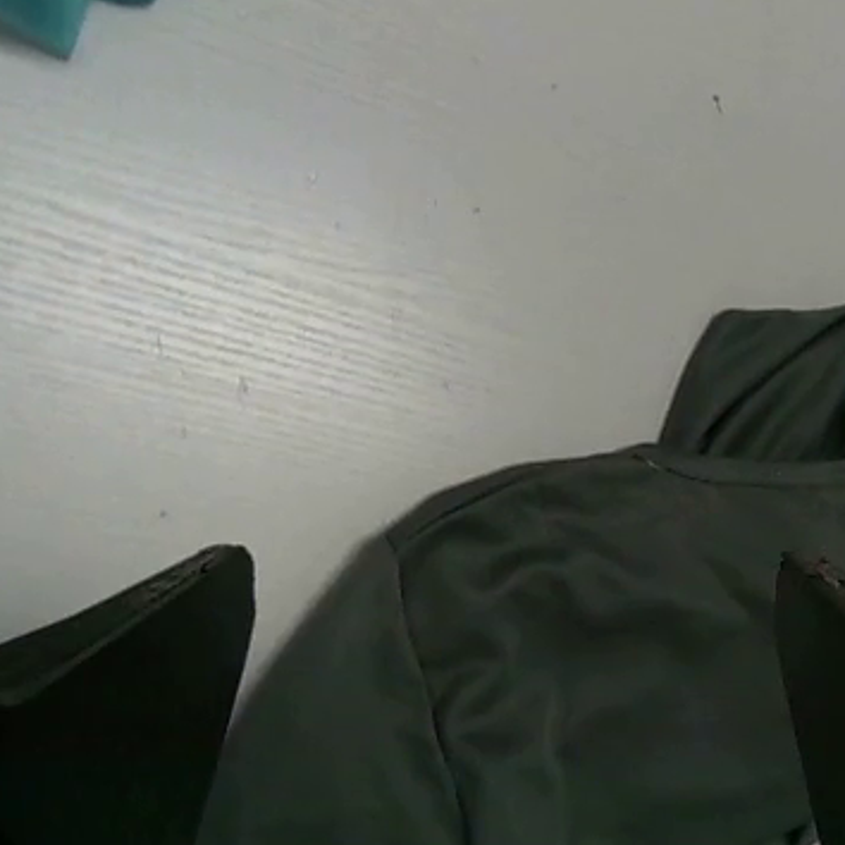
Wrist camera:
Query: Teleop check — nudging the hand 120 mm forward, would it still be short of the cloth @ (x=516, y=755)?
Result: nope
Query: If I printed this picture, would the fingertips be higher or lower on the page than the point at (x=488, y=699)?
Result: higher
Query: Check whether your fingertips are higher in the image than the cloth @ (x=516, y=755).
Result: yep
